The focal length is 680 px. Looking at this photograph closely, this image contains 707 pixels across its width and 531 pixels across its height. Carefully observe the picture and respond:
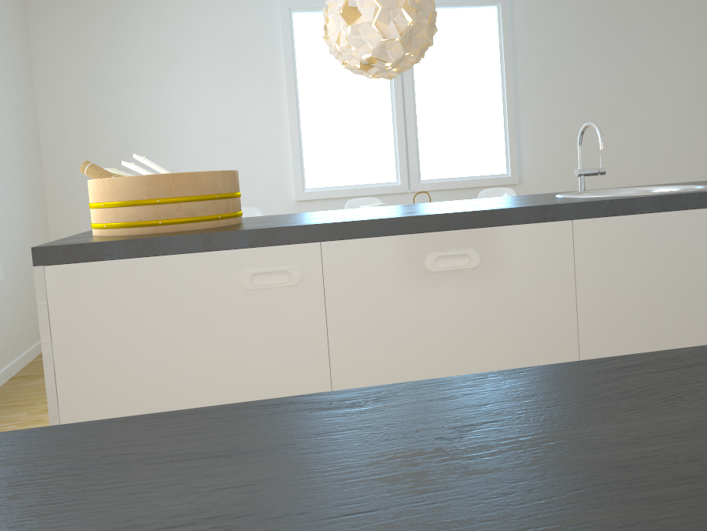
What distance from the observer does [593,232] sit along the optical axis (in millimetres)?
1612

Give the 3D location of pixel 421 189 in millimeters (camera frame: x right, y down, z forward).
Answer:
(563, -624, 5570)

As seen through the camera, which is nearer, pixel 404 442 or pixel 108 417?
pixel 404 442

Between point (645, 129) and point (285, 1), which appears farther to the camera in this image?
point (645, 129)

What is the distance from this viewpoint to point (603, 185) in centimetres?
587

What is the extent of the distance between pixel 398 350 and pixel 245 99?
13.6ft

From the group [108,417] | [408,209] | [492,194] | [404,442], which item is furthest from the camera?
[492,194]

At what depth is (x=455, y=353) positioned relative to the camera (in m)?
1.59

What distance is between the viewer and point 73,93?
510 cm

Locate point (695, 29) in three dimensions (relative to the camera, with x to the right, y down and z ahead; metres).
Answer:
(3.00, -2.07, 5.85)

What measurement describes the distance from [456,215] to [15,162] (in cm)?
390

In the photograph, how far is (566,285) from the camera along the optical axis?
1616 millimetres

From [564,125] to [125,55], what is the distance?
11.9 feet

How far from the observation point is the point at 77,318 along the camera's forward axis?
4.74ft

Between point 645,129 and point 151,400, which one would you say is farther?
point 645,129

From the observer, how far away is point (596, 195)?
5.81 ft

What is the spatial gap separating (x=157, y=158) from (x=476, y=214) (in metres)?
4.17

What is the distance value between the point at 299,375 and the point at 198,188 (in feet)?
1.64

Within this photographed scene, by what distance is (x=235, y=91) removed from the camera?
528 cm

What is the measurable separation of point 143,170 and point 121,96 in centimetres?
359

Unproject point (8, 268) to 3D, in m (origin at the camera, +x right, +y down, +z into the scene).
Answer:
(-2.14, 0.02, 4.24)

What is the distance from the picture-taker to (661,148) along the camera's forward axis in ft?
19.4

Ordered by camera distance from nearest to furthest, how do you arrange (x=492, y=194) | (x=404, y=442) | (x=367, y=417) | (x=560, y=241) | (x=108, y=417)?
(x=404, y=442)
(x=367, y=417)
(x=108, y=417)
(x=560, y=241)
(x=492, y=194)
